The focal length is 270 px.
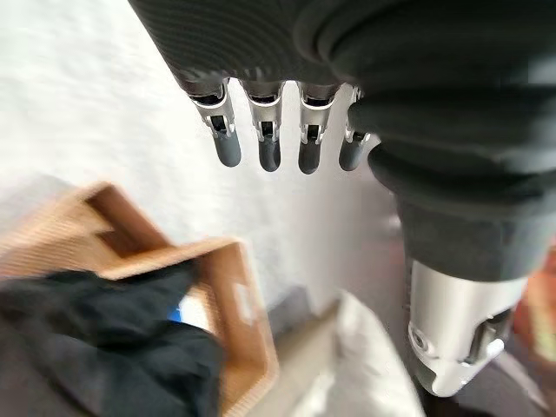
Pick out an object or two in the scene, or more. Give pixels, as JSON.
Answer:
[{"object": "basket", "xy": [239, 330]}, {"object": "black clothes", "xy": [96, 348]}]

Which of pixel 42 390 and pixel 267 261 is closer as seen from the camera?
pixel 42 390

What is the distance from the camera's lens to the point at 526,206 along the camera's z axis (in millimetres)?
43

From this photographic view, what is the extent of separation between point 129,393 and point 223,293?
0.295 m

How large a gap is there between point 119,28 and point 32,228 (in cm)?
52.4

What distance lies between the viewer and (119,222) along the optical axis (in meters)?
0.512

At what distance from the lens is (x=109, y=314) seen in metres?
0.302

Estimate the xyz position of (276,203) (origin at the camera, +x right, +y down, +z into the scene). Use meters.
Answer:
(-0.021, -0.068, 0.976)

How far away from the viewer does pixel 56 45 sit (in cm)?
53.1

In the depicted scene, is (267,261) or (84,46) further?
(267,261)

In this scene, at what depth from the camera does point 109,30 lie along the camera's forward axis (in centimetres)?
61.6

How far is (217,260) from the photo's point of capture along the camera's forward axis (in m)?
0.550

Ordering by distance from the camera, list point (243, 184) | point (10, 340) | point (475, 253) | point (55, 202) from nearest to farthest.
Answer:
point (475, 253), point (10, 340), point (55, 202), point (243, 184)

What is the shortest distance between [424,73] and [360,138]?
0.094 meters

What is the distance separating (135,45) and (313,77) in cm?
78.6

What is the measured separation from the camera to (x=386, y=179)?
0.061m

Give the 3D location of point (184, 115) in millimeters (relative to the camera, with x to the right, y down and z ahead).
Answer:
(-263, -289, 732)

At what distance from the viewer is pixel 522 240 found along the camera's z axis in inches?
1.79
